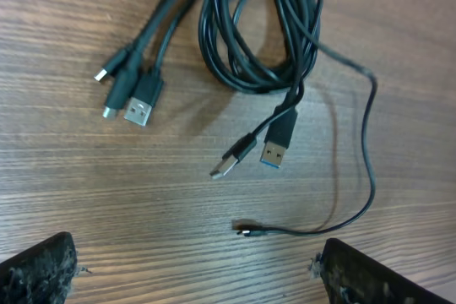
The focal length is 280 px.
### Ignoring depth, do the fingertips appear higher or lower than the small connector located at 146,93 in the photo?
The fingertips are lower in the photo.

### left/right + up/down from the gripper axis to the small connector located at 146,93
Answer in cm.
You'd move 3 centimeters left and 3 centimeters up.

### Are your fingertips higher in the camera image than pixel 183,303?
Yes.

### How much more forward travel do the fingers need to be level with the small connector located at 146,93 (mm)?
Roughly 83 millimeters ahead of the tips.

